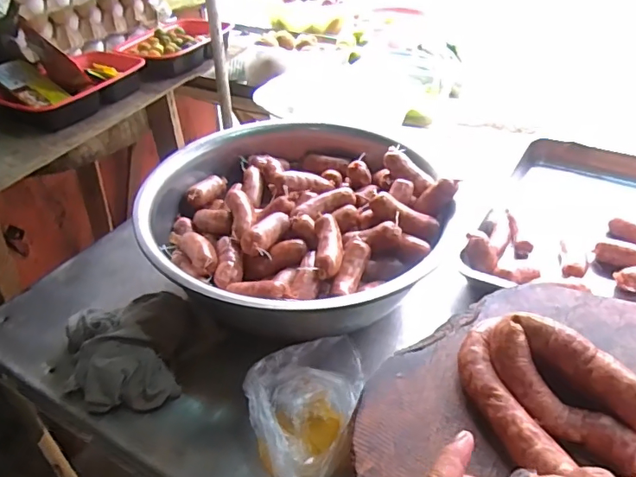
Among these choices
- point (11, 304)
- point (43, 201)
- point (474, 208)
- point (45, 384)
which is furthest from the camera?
point (43, 201)

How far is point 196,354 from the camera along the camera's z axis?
55.0 centimetres

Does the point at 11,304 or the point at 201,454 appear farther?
the point at 11,304

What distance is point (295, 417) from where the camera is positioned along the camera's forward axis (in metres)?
0.471

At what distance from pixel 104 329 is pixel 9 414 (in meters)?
0.852

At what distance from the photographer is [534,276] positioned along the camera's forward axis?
61.3cm

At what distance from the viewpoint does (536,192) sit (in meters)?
0.778

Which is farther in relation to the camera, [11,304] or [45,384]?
[11,304]

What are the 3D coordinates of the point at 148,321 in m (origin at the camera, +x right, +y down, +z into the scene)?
(-0.189, 0.093, 0.546)

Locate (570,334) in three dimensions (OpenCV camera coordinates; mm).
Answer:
(187, 72, 383)

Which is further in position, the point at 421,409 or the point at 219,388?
the point at 219,388

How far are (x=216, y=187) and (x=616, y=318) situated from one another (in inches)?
18.86

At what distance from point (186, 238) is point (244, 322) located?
0.388 ft

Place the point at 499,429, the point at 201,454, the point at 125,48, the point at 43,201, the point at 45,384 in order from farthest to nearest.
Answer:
the point at 43,201 > the point at 125,48 > the point at 45,384 > the point at 201,454 > the point at 499,429

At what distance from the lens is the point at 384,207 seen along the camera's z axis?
0.556 m

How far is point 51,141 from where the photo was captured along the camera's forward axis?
0.663 meters

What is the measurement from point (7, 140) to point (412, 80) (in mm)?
773

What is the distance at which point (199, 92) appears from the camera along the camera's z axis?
1143 mm

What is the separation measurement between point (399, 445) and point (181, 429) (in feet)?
0.749

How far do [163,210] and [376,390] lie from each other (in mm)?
364

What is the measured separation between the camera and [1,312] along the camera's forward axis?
59.3 cm

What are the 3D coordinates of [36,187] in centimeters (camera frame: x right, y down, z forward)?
(-64.4, -11.8, 111.2)

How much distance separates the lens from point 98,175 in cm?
120.8
